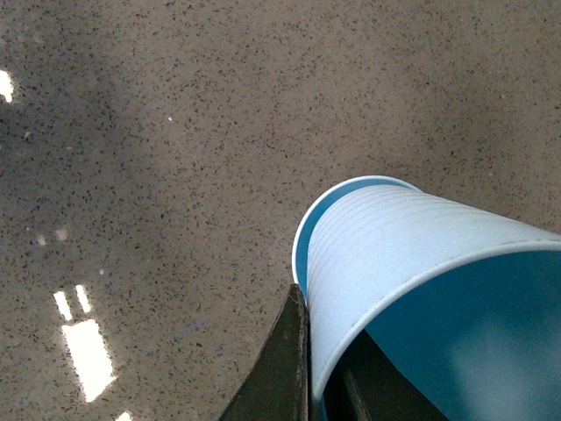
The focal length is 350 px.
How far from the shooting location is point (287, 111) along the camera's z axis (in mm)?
238

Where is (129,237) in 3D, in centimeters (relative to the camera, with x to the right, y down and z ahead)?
(-9.6, 1.4, 22.0)

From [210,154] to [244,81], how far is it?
0.056 m

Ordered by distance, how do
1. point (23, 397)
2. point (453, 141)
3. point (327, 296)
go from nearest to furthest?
point (327, 296) < point (23, 397) < point (453, 141)

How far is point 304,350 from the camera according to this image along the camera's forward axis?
0.237 feet

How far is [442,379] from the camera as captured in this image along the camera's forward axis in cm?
12.7

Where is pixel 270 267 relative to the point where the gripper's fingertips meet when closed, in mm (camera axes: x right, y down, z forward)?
(-15, 12, 129)

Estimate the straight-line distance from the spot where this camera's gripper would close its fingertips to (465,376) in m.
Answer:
0.073

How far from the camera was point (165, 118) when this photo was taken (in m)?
0.227

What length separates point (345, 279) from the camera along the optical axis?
0.081 metres

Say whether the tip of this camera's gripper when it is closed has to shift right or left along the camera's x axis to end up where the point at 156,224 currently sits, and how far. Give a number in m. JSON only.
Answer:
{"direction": "left", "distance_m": 0.087}

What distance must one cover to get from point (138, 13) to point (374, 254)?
238 mm

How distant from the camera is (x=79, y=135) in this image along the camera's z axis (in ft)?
0.721

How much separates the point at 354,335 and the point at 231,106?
7.84 inches

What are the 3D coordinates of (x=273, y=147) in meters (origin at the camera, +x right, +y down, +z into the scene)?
(-0.005, -0.045, 0.235)

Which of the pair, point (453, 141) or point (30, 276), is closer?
point (30, 276)

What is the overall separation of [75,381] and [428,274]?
0.230 m

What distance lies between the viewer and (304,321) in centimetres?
8.1

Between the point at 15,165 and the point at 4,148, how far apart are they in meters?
0.012

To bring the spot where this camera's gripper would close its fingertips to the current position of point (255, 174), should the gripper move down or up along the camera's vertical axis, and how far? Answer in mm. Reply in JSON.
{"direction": "up", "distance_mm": 49}

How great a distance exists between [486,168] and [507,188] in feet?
0.069

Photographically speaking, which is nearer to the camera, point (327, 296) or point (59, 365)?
point (327, 296)

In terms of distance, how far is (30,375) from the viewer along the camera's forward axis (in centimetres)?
20.7

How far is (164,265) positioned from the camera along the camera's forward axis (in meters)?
0.221

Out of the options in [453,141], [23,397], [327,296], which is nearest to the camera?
[327,296]

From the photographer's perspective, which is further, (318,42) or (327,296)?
(318,42)

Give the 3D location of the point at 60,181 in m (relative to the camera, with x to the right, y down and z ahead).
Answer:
(-0.138, -0.020, 0.217)
